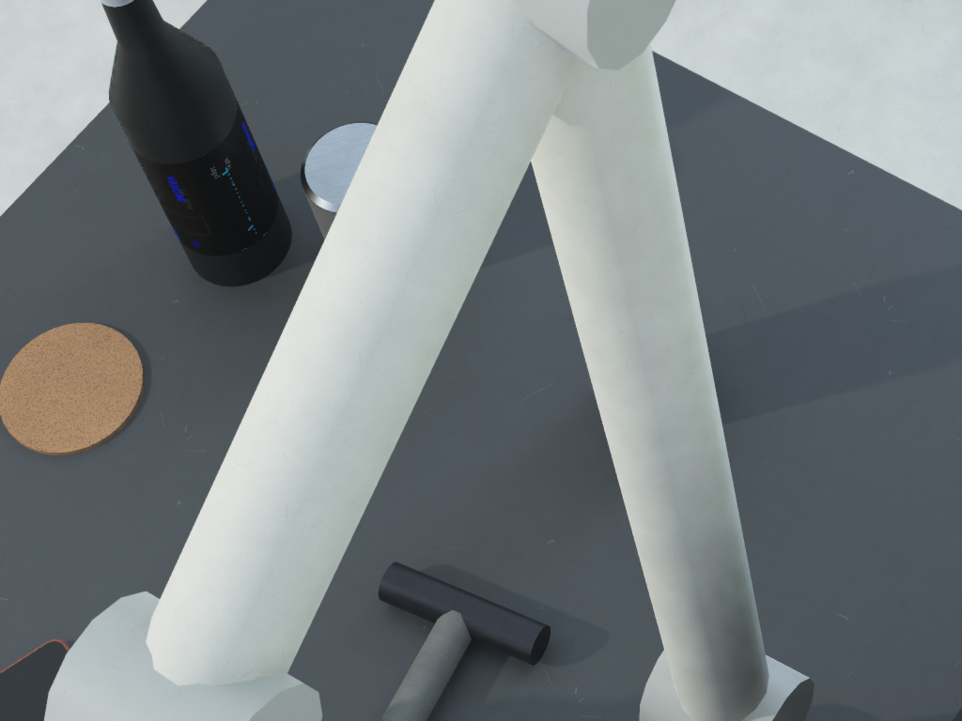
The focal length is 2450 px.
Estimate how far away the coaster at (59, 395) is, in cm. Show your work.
Physical size ≈ 10.3 cm
Edges: (8, 430), (133, 347)
Size in the image = √((133 − 8)² + (430 − 347)²) = 150 px
Distance from the camera = focal length × physical size ÷ size in the image = 2450 × 10.3 ÷ 150 = 168.2 cm
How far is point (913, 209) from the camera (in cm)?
164.8
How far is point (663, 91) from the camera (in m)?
1.735
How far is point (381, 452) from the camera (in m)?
0.831
